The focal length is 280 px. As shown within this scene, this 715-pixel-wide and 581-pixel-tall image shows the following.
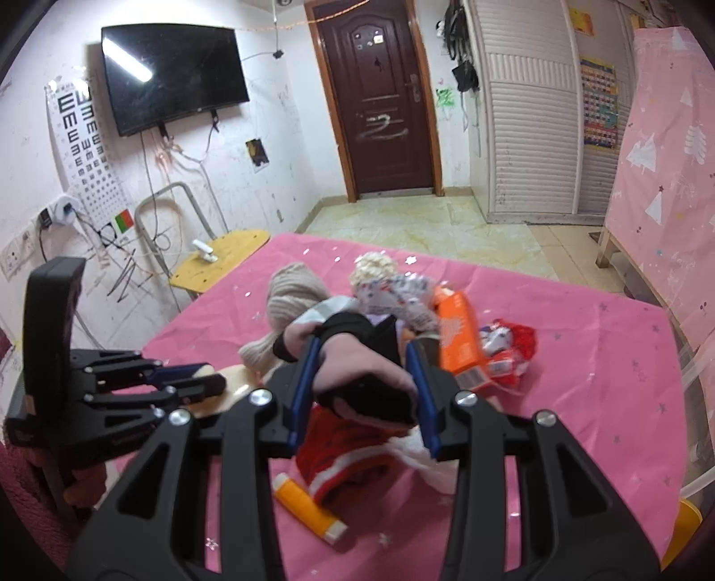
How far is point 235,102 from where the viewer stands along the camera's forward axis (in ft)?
3.93

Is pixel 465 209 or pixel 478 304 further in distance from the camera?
pixel 465 209

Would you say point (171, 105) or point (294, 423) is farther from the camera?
point (171, 105)

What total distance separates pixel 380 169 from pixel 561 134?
1600 millimetres

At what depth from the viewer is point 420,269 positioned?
0.31 metres

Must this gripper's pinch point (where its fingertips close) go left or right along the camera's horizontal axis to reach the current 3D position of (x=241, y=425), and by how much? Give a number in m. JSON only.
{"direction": "left", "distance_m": 0.035}

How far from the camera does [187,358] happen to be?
255 mm

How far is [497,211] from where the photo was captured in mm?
1766

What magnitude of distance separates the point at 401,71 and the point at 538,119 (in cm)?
119.1

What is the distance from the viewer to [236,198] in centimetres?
140.9

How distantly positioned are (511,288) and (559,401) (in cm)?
13.3

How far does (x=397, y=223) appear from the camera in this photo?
2.05m

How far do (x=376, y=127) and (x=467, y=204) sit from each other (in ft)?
3.41

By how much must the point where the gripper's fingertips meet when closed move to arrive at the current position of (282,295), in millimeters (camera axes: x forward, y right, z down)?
(89, -67, -26)

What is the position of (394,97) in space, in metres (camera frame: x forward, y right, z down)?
(1.961, 0.270, -1.574)

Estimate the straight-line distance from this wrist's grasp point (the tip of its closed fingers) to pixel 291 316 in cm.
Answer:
9.3

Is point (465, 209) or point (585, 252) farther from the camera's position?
point (465, 209)

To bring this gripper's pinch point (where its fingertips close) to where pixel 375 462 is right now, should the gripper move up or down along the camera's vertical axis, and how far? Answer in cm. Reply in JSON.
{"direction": "down", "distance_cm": 5.6}

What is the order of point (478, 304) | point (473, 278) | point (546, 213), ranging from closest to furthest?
point (478, 304), point (473, 278), point (546, 213)

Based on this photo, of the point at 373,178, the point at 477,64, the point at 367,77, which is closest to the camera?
the point at 477,64

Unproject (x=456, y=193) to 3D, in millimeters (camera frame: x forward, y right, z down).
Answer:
(2317, 852, -804)

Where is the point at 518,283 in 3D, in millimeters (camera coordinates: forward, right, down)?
(258, 164, 1)

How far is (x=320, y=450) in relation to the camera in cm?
13.1

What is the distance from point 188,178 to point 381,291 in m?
1.27

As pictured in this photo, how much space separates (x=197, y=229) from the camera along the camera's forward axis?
3.619 ft

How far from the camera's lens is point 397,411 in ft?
0.34

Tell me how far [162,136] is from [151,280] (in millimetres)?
627
